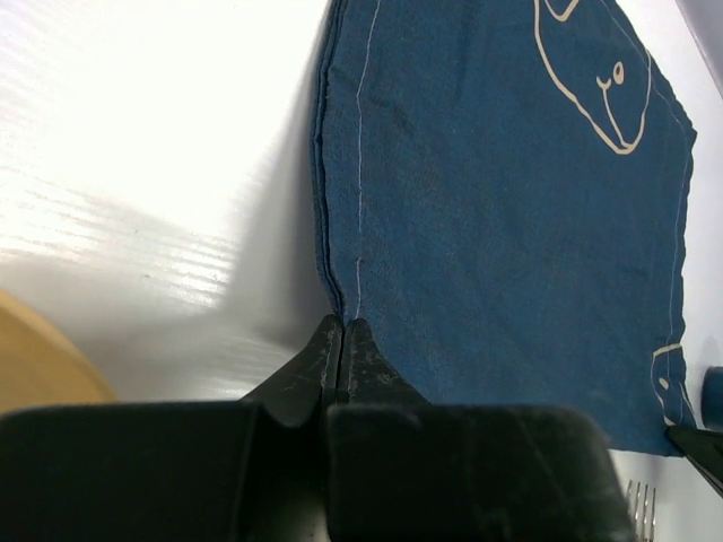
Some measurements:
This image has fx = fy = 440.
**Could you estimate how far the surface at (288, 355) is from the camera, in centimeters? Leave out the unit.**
17.5

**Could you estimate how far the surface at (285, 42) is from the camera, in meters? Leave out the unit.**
0.176

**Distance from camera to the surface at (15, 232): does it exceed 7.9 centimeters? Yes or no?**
Yes

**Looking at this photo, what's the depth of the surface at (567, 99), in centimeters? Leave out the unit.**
31.5

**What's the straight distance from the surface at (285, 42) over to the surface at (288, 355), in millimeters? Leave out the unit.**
125

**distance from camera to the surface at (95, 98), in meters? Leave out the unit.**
0.135

